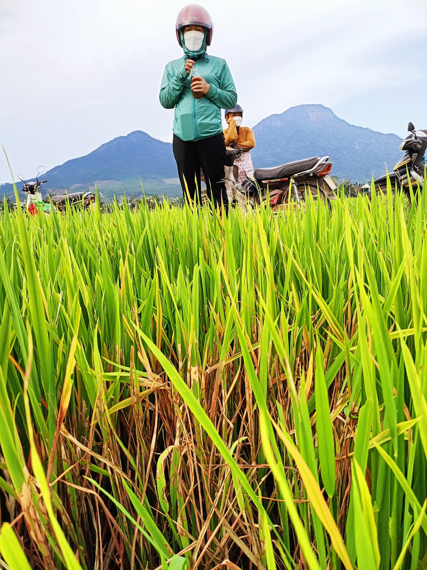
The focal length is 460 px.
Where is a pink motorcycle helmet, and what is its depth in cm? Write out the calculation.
Location: (194, 19)
Opposite edges: (178, 16), (213, 26)
Size in pixels = √((213 − 178)² + (26 − 16)²) = 36 px
Real size ≈ 22.2 cm
Depth = focal length × real size ÷ size in pixels = 460 × 22.2 ÷ 36 = 283.7 cm
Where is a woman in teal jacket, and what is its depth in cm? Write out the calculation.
Location: (197, 105)
Opposite edges: (192, 4), (199, 202)
Size in pixels = √((199 − 192)² + (202 − 4)²) = 198 px
Real size ≈ 122.0 cm
Depth = focal length × real size ÷ size in pixels = 460 × 122.0 ÷ 198 = 283.4 cm
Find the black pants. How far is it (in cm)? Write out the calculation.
Location: (205, 161)
Opposite edges: (192, 141), (216, 205)
Size in pixels = √((216 − 192)² + (205 − 141)²) = 68 px
Real size ≈ 43.2 cm
Depth = focal length × real size ÷ size in pixels = 460 × 43.2 ÷ 68 = 292.2 cm
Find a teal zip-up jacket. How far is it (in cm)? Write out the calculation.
Location: (200, 108)
Opposite edges: (192, 140), (204, 55)
Size in pixels = √((204 − 192)² + (140 − 55)²) = 86 px
Real size ≈ 53.0 cm
Depth = focal length × real size ÷ size in pixels = 460 × 53.0 ÷ 86 = 283.5 cm
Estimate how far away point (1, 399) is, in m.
0.836
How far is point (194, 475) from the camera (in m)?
0.988
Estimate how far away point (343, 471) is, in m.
0.908
